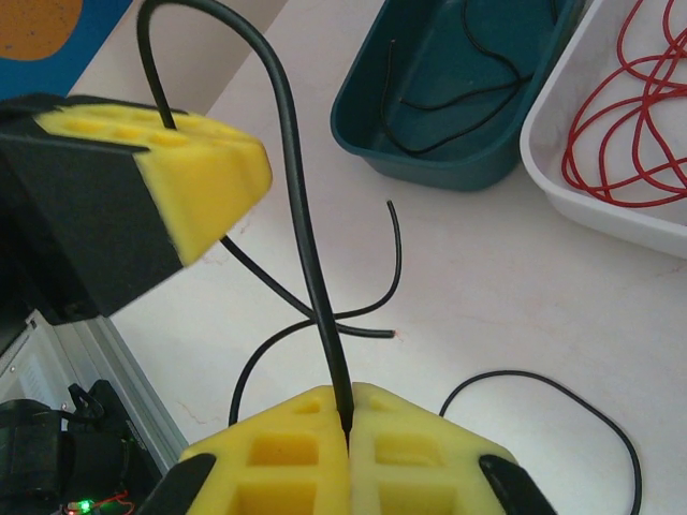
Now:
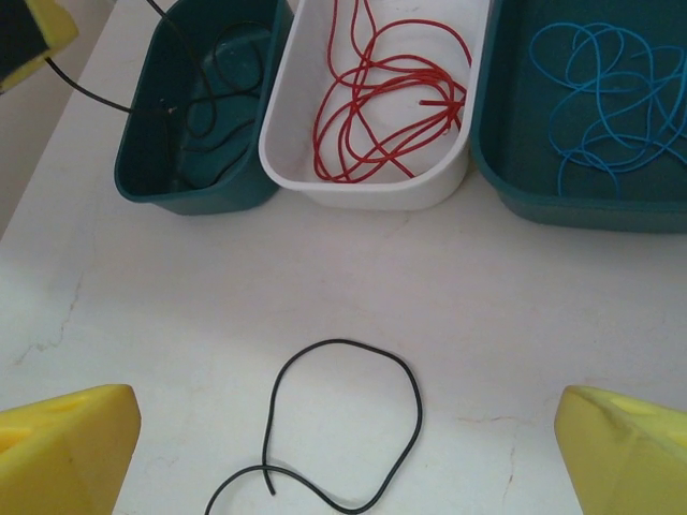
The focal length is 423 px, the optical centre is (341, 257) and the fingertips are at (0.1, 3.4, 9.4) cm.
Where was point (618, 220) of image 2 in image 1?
out of view
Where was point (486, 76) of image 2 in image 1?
out of view
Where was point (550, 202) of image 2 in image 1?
out of view
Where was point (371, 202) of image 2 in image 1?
[641, 236]
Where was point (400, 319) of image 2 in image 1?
[635, 384]
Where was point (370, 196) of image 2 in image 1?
[644, 231]
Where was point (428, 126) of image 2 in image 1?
out of view
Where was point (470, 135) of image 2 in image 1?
out of view
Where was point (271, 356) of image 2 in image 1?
[451, 363]
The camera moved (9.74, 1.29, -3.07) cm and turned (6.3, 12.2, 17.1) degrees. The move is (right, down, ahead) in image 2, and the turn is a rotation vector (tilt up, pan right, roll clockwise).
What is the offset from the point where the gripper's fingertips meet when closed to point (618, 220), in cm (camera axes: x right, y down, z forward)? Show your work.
In image 1: out of view, so can't triangulate
Depth by eye: about 23.6 cm
Right of the camera: about 15.7 cm
Down from the camera: about -2.1 cm
From the fingertips = (right, down, depth) - fingertips = (15.7, -2.1, 23.6) - (0.1, 3.4, 9.4) = (15.6, -5.5, 14.2) cm
Is that point where the fingertips would close? no
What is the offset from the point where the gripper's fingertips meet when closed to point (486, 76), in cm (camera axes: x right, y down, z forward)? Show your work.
In image 1: out of view, so can't triangulate
Depth by eye: about 26.9 cm
Right of the camera = (x - centre x) * depth / focal length = (486 - 341) * 26.9 / 423 = 9.2 cm
Down from the camera = (y - centre y) * depth / focal length = (76 - 257) * 26.9 / 423 = -11.5 cm
From the fingertips = (right, down, depth) - fingertips = (9.2, -11.5, 26.9) - (0.1, 3.4, 9.4) = (9.1, -14.9, 17.5) cm
Is that point where the fingertips would close? no
